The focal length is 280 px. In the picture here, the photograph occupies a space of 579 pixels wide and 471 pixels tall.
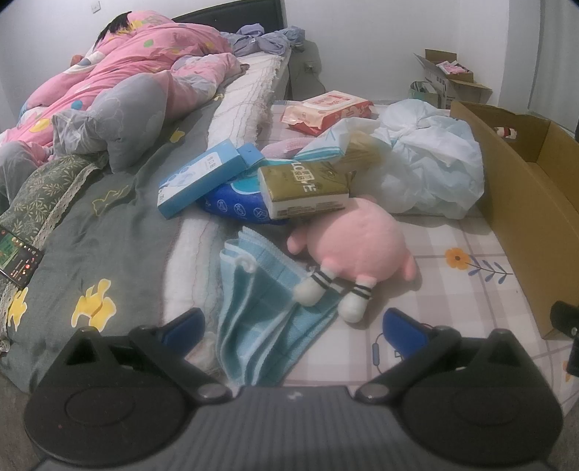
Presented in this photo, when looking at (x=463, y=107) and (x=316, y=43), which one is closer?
(x=463, y=107)

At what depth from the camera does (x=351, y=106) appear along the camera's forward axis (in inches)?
21.45

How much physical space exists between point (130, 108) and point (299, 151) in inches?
15.01

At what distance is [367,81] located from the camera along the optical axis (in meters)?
1.814

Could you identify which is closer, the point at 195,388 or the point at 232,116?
the point at 195,388

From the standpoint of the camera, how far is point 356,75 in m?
1.795

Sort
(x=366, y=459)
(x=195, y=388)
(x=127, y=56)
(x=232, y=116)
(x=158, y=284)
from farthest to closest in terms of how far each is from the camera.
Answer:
(x=127, y=56) > (x=232, y=116) > (x=158, y=284) > (x=195, y=388) > (x=366, y=459)

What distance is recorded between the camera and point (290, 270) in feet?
0.905

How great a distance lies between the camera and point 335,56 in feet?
5.605

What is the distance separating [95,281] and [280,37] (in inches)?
65.15

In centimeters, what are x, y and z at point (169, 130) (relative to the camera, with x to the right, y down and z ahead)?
(-29.0, -25.6, 59.3)

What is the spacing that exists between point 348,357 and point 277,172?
0.187 metres

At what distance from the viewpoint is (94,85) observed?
85.3cm

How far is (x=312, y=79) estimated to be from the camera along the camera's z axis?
6.112 feet

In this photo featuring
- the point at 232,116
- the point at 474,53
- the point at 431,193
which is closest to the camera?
the point at 431,193

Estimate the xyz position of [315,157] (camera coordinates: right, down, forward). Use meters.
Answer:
(0.029, -0.088, 0.304)

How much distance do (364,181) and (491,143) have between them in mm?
193

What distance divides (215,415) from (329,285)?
0.219 m

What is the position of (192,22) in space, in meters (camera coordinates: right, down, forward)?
(-0.699, -1.536, 1.456)

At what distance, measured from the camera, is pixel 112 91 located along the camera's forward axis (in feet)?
1.460

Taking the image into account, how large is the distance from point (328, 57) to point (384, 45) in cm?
43.0

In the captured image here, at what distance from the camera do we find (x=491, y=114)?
15.03 inches

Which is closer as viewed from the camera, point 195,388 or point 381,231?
point 195,388
